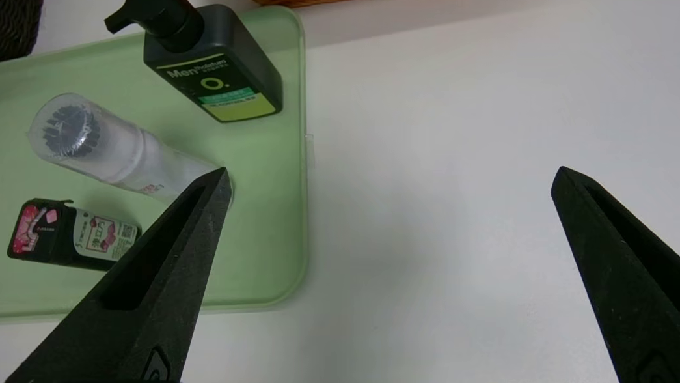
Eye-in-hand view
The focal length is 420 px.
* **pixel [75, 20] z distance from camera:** 0.471 m
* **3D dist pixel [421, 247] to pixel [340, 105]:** 0.137 m
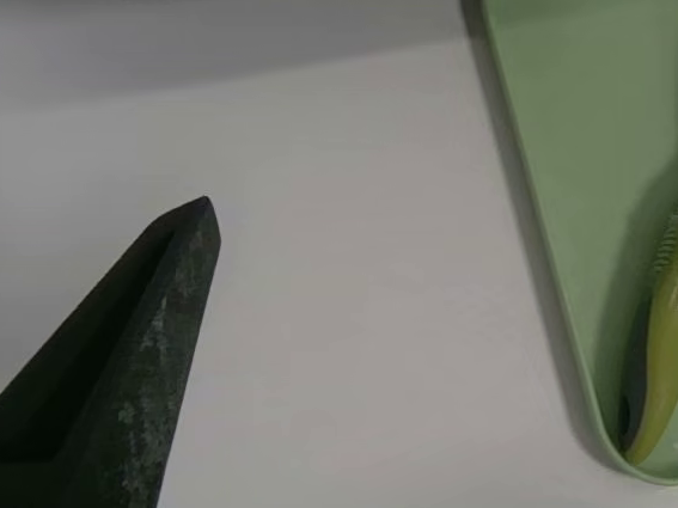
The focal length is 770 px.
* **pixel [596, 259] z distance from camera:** 0.349 m
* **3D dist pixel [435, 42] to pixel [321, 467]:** 0.205 m
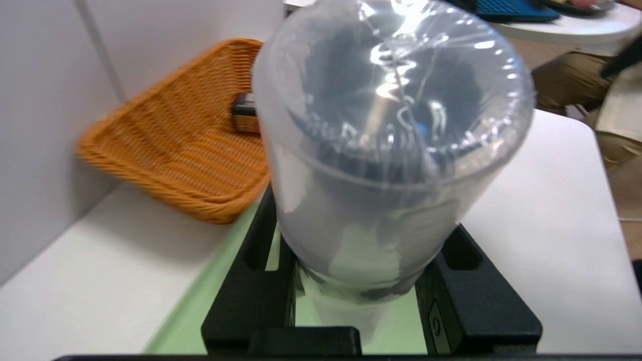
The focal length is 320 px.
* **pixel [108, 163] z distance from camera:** 0.303 m
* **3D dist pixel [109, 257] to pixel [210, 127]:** 0.215 m
